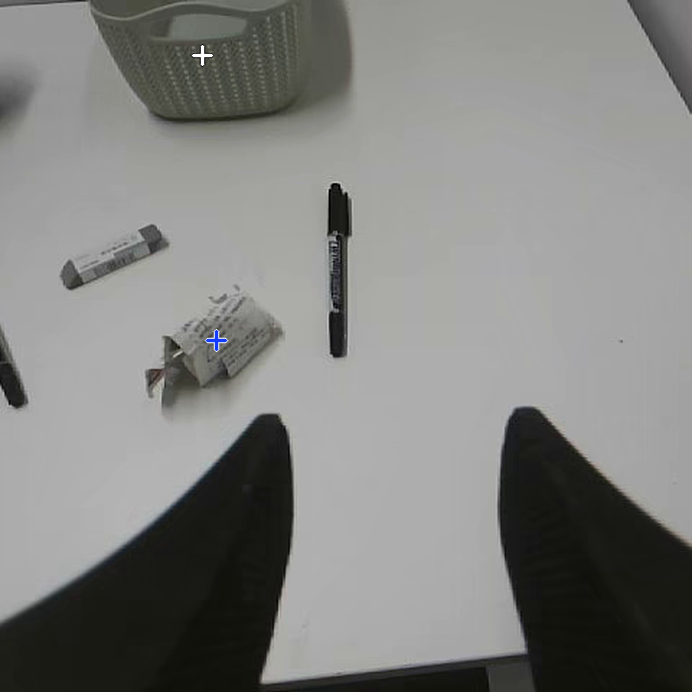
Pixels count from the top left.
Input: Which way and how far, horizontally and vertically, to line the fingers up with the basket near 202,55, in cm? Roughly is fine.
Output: Left 13 cm; up 4 cm
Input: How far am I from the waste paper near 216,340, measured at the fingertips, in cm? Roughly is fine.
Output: Approx. 27 cm
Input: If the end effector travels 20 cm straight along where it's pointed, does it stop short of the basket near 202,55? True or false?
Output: True
